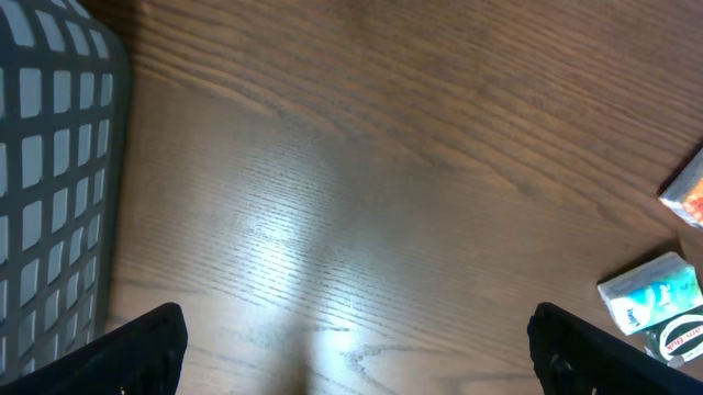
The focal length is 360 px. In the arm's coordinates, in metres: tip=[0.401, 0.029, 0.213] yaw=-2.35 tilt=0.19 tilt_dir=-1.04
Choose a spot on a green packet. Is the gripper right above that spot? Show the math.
Green packet: at (650, 294)
Going straight down, the gripper lands at: (339, 169)
Offset right in the image ~ 0.287 m
Offset up in the image ~ -0.110 m
Image right, in the arm's axes = (cos(yaw), sin(yaw)) = (cos(-2.35), sin(-2.35)) = (-0.703, -0.711)
Image up, in the arm's axes = (-sin(yaw), cos(yaw)) = (0.711, -0.703)
Move = offset right * image right + offset up * image up = 0.287 * (-0.703, -0.711) + (-0.110) * (0.711, -0.703) = (-0.280, -0.127) m
New position = tip + move = (0.401, 0.029) + (-0.280, -0.127) = (0.121, -0.098) m
Length of the move = sqrt((-0.280)**2 + (-0.127)**2) = 0.307 m
Lined up (within 0.02 m)? 0.307 >= 0.02, so no
